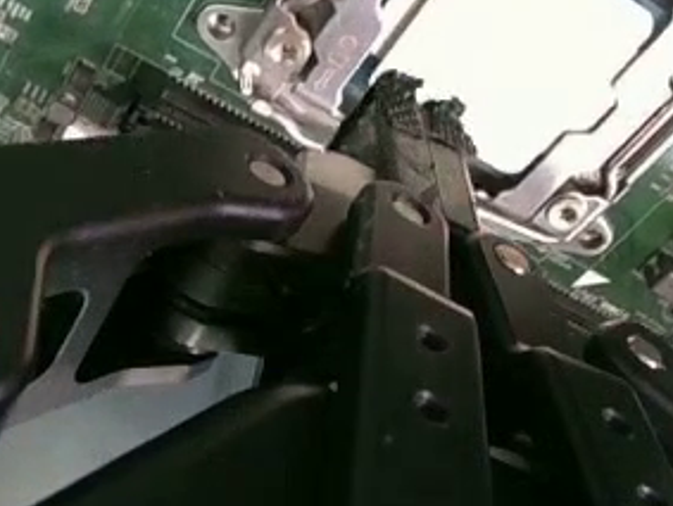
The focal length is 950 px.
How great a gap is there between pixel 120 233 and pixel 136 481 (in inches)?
1.10

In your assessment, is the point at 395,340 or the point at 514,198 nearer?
the point at 395,340

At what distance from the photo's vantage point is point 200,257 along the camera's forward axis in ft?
0.348

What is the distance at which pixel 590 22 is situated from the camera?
0.170 meters

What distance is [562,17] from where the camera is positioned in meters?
0.169

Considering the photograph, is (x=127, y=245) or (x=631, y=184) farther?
(x=631, y=184)

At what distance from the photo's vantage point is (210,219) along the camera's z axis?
0.100 meters

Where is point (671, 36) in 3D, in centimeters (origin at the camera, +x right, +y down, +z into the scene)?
(6.2, -4.0, 17.2)

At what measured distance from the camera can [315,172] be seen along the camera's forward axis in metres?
0.127

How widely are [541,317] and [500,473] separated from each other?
0.030m

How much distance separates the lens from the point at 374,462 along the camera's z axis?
7.4 cm

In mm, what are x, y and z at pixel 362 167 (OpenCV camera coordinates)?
(4, -12, 135)

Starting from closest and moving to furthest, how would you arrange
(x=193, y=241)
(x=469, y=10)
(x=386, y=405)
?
(x=386, y=405)
(x=193, y=241)
(x=469, y=10)

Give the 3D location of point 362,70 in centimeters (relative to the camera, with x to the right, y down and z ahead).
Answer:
(0.5, -3.5, 17.9)

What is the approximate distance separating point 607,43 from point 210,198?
10.1cm

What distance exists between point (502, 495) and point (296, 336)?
0.110 ft

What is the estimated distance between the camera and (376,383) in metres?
0.083

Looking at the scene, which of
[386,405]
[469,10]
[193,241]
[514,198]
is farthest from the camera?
[514,198]

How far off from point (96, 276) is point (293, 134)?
10.7 centimetres

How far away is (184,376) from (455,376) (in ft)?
0.119

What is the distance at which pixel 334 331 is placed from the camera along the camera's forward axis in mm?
98

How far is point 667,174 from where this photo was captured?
0.653ft
